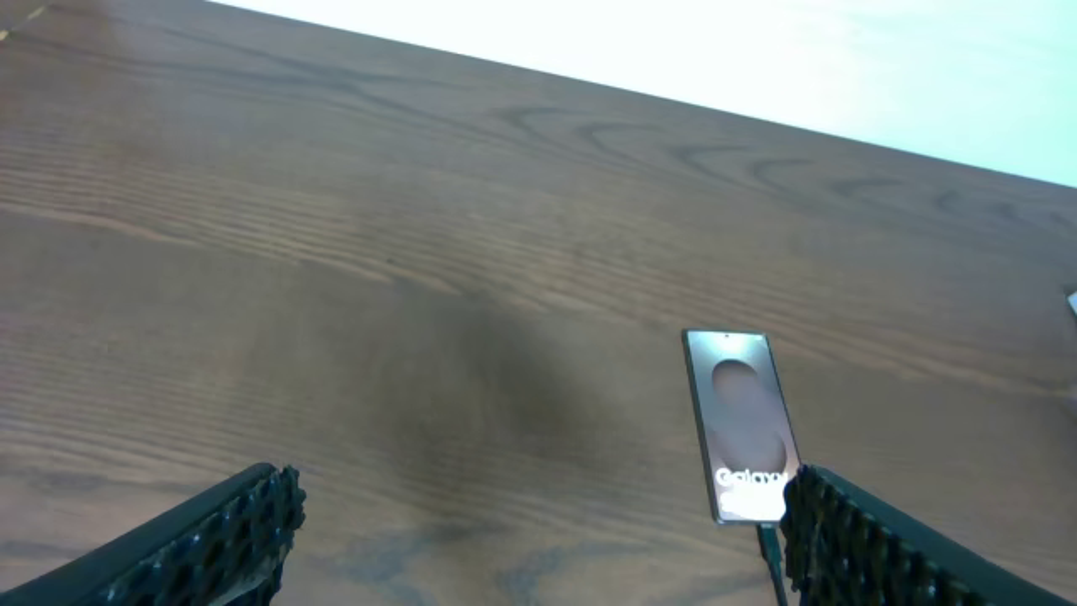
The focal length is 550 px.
* **the phone near (742, 414) span:** 16.1 cm
